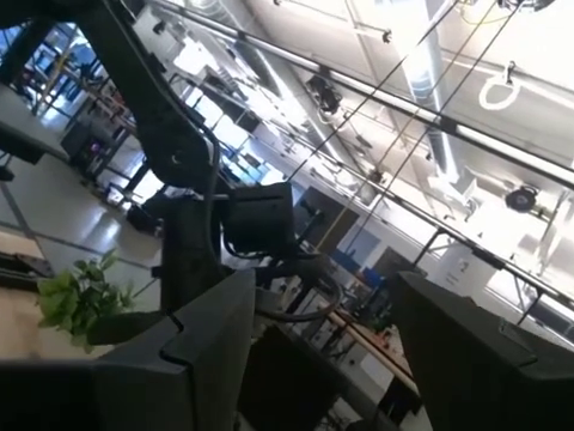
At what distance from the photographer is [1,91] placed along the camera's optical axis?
110.0 cm

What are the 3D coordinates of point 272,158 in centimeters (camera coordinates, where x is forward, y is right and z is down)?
(498.9, -18.7, -72.8)

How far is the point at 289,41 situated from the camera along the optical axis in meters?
4.671

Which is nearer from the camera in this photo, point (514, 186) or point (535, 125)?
point (535, 125)

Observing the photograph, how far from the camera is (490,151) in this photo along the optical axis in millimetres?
2493

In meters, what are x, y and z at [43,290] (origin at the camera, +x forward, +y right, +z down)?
(0.494, -0.308, 0.095)

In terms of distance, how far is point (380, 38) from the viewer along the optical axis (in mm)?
3513

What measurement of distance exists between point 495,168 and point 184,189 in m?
4.215

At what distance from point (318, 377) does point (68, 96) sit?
3.829 metres

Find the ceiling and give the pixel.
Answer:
(407, 138)

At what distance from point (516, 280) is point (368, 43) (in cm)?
278.4

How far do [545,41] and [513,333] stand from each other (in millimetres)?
3075

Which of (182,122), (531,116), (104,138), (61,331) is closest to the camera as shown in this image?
(182,122)

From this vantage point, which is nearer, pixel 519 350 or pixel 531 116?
pixel 519 350

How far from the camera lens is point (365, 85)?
3.056m

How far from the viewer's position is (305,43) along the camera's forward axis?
4482 mm

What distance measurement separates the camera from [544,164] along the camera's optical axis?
2414 millimetres

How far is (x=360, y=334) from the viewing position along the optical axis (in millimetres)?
2532
